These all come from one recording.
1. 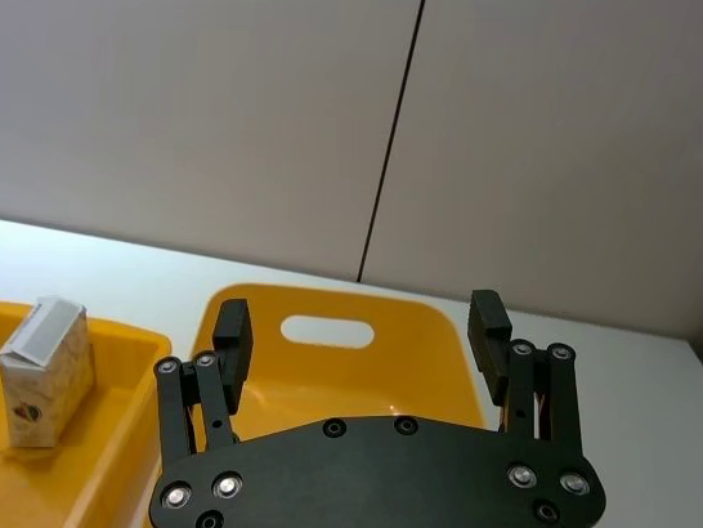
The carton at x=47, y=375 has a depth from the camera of 331mm.
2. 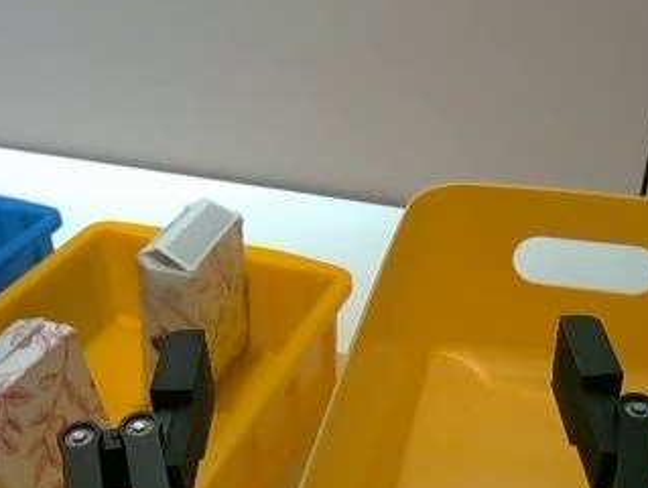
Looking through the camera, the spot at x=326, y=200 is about 685mm away.
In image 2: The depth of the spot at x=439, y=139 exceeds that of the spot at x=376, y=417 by 226mm.
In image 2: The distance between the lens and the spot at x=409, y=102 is 628mm.
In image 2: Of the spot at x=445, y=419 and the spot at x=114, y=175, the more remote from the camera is the spot at x=114, y=175.
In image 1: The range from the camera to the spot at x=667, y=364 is 605mm.
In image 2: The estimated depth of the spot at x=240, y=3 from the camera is 636mm.
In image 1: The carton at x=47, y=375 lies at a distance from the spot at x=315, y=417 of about 227mm.
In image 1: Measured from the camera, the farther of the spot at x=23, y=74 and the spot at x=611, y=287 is the spot at x=611, y=287.
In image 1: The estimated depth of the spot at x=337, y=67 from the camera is 466mm.
